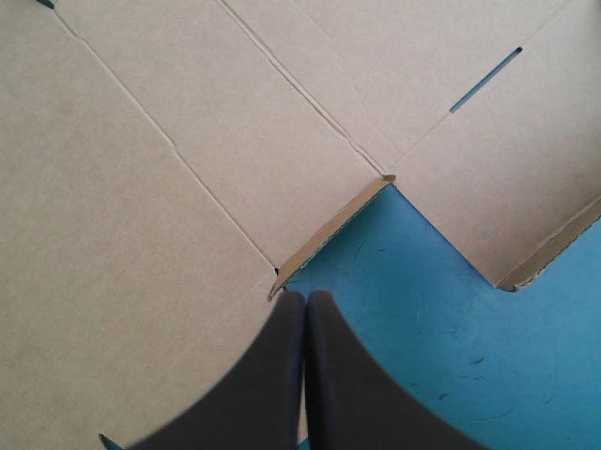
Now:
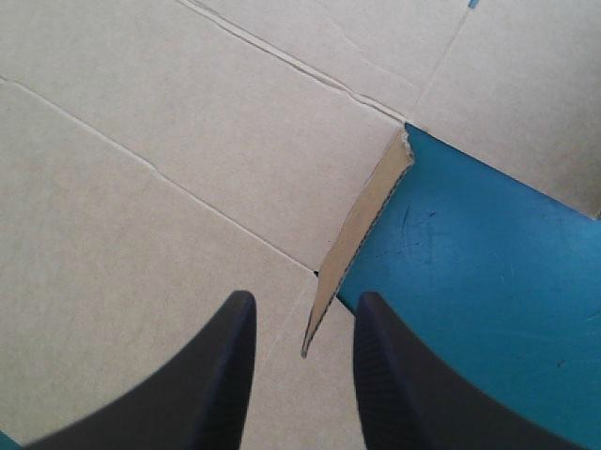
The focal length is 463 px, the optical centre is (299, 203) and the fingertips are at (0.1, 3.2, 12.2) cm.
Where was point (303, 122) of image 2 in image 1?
[308, 150]
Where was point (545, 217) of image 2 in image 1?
[460, 276]
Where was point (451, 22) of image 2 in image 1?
[435, 116]
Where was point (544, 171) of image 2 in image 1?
[469, 240]
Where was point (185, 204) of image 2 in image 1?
[187, 182]
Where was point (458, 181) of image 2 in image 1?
[407, 230]
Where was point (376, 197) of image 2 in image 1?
[345, 216]
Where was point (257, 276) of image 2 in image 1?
[226, 259]
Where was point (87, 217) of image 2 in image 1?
[95, 167]
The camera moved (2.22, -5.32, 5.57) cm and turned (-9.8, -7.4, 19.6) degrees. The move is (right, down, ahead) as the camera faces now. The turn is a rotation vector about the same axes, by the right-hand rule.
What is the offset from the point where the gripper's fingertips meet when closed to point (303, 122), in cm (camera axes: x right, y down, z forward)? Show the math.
In image 1: (308, 150)
Lens distortion: small
With the camera's turn undone = (308, 150) rotated by (9.8, 7.4, -19.6) degrees = (336, 58)
Parallax in y = 58 - 122 = -64 px
Pixels from centre = 58 - 203 = -145 px
Depth = (focal length * move down - pixels from centre * move ahead) / parallax = (463 * (-5.32) - (-145) * 5.57) / (-64) = (-2463.16 - (-807.65)) / (-64) = -1655.51 / (-64) = 25.9 cm
Right of the camera = (x - centre x) * depth / focal length = (303 - 299) * 25.9 / 463 = 0.2 cm
Down from the camera = (y - centre y) * depth / focal length = (122 - 203) * 25.9 / 463 = -4.5 cm
Offset = (right, down, depth) - fingertips = (0.2, -4.5, 25.9) - (0.1, 3.2, 12.2) = (0.1, -7.7, 13.7) cm
If I closed now, would that point be between the fingertips? no
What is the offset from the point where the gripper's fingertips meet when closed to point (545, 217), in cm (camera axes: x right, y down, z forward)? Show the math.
In image 1: (460, 276)
Lens distortion: small
With the camera's turn undone = (460, 276) rotated by (9.8, 7.4, -19.6) degrees = (532, 128)
Parallax in y = 128 - 217 = -89 px
Pixels from centre = 128 - 203 = -75 px
Depth = (focal length * move down - pixels from centre * move ahead) / parallax = (463 * (-5.32) - (-75) * 5.57) / (-89) = (-2463.16 - (-417.75)) / (-89) = -2045.41 / (-89) = 23.0 cm
Right of the camera ≈ 12.1 cm
Down from the camera ≈ 0.7 cm
Offset = (right, down, depth) - fingertips = (12.1, 0.7, 23.0) - (0.1, 3.2, 12.2) = (12.0, -2.5, 10.8) cm
If I closed now, would that point be between the fingertips? no
